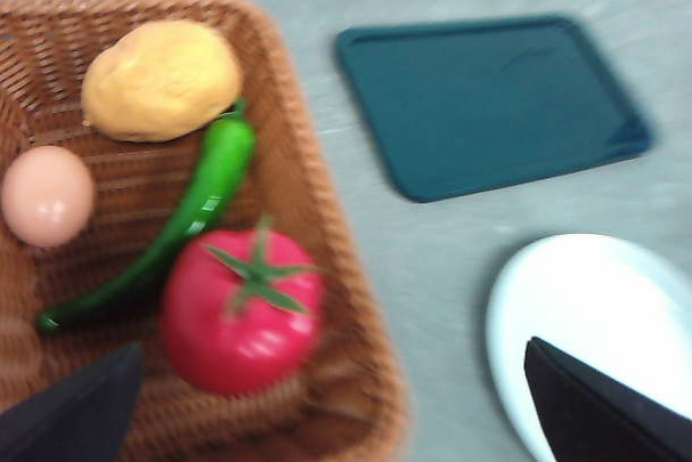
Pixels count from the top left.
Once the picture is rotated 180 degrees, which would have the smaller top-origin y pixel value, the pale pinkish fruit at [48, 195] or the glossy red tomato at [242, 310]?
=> the glossy red tomato
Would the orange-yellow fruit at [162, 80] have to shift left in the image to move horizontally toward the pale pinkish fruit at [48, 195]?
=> yes
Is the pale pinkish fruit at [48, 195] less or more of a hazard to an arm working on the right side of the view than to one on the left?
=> less
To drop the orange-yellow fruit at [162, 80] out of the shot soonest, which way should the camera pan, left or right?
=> right
